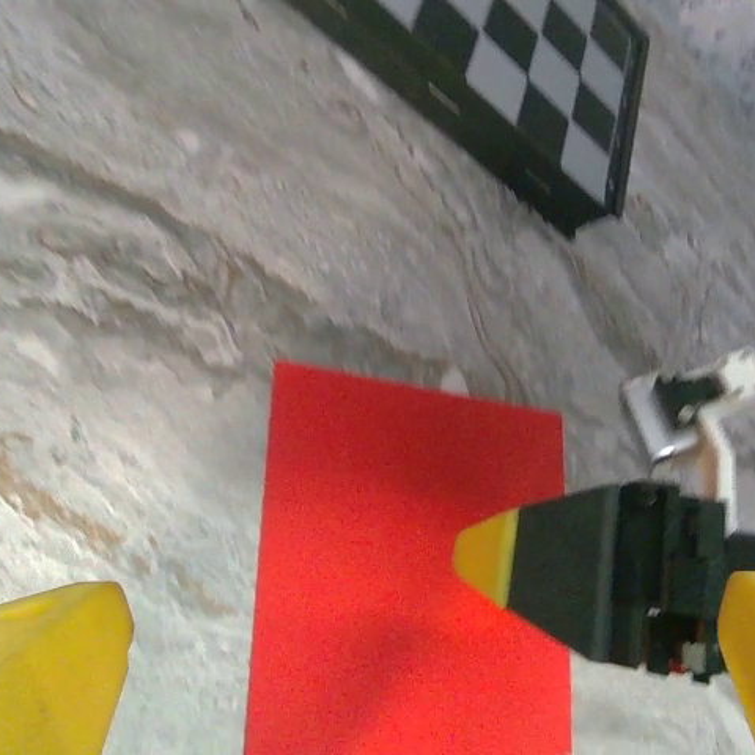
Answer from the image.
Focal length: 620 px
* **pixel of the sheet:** 405,551
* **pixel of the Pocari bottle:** Not in the image.
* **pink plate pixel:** Not in frame.
